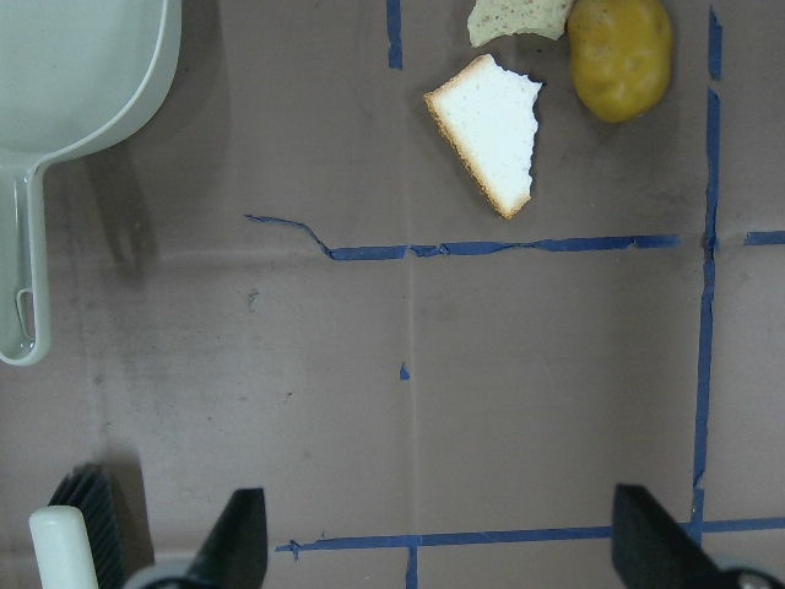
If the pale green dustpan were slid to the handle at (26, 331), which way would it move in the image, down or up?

down

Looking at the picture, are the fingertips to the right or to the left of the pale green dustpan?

right

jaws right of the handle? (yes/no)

yes

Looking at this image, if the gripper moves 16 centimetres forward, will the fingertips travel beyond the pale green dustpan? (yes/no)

no

